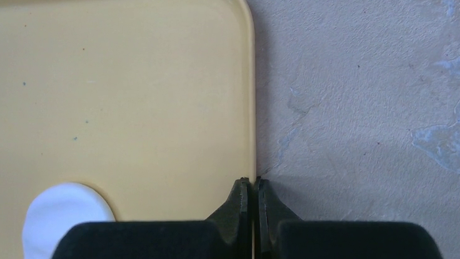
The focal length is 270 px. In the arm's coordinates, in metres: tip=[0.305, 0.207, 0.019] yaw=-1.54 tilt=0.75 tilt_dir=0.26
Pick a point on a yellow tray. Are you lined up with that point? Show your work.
Yellow tray: pixel (121, 85)
Going straight down, the gripper lands at: (256, 176)
Gap right in the picture ≈ -0.082 m
Gap up in the picture ≈ 0.053 m
Picture right, in the arm's axes = (cos(yaw), sin(yaw)) = (cos(-1.54), sin(-1.54)) = (0.031, -1.000)
Picture up, in the arm's axes = (-sin(yaw), cos(yaw)) = (1.000, 0.031)
Move = gap right × picture right + gap up × picture up = -0.082 × (0.031, -1.000) + 0.053 × (1.000, 0.031) = (0.050, 0.084) m
Target = tip + move = (0.305, 0.207) + (0.050, 0.084) = (0.355, 0.291) m
Length of the move = √(0.050² + 0.084²) = 0.098 m
Lined up (within 0.02 m)? 0.098 ≥ 0.02, so no
